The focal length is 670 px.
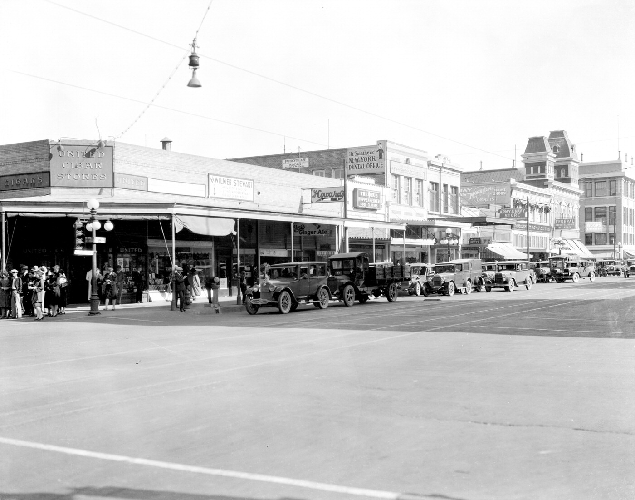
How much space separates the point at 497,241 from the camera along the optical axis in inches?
2606

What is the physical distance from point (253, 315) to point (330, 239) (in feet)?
55.9

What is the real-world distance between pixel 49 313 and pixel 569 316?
55.3 ft

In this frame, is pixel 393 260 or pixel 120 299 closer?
pixel 120 299

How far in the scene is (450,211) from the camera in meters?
54.8

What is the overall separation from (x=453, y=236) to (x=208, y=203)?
84.9ft

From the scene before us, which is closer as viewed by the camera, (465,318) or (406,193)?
(465,318)

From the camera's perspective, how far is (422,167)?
50500 millimetres

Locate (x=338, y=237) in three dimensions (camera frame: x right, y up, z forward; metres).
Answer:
(1.22, 0.72, 39.50)

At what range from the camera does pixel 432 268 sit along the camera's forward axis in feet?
117

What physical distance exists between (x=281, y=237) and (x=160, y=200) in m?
9.36

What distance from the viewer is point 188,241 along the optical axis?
3012 cm

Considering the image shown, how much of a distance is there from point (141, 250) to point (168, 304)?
8.80ft

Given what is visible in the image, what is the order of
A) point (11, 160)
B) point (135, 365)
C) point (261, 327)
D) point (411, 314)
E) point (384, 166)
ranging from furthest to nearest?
1. point (384, 166)
2. point (11, 160)
3. point (411, 314)
4. point (261, 327)
5. point (135, 365)

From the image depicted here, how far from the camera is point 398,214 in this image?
46938 mm

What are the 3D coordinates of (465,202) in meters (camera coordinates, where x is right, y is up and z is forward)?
(17.28, 5.56, 78.12)

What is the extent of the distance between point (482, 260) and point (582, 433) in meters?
57.9

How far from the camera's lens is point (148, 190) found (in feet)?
92.2

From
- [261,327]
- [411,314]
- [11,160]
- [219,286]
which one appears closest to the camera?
[261,327]

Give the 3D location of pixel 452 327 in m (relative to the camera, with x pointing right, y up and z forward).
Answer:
(3.44, -1.96, 17.05)

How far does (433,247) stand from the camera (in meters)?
51.2

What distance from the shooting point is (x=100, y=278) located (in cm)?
2430

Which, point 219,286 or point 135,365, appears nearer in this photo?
point 135,365
